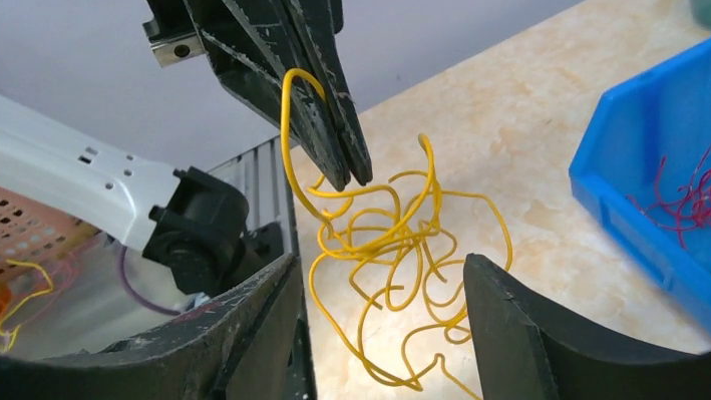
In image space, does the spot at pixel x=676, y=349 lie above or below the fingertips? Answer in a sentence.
In the image, the spot at pixel x=676, y=349 is below the fingertips.
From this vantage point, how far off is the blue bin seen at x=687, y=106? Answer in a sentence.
The blue bin sits about 32.7 cm away.
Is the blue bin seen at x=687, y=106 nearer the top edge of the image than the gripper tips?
Yes.
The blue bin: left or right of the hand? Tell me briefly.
Right for the blue bin.
